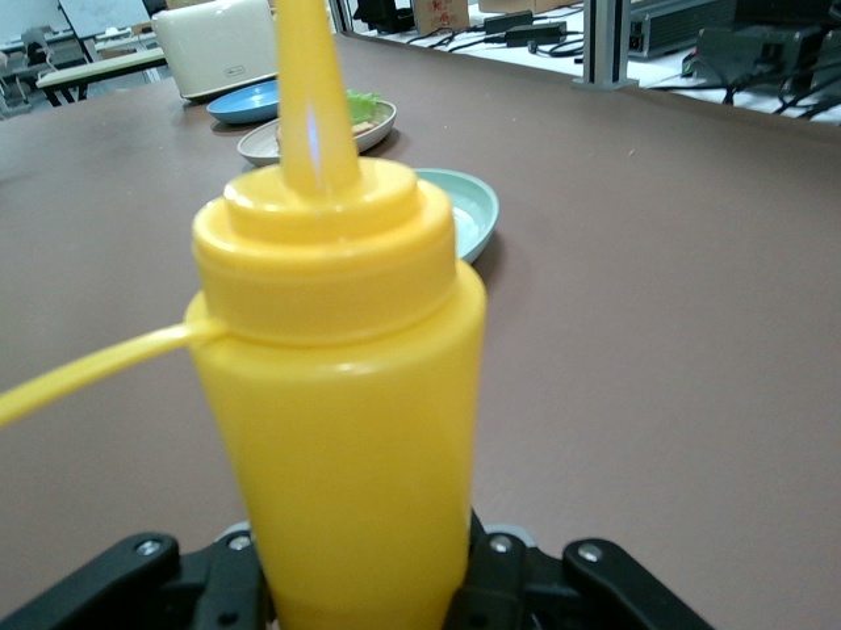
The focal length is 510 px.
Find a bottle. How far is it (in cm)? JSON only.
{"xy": [339, 379], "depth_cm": 7.2}
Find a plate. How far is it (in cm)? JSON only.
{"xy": [475, 197], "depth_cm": 39.8}
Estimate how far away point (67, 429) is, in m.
0.293
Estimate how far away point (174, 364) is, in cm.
32.5
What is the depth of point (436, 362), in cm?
7.6
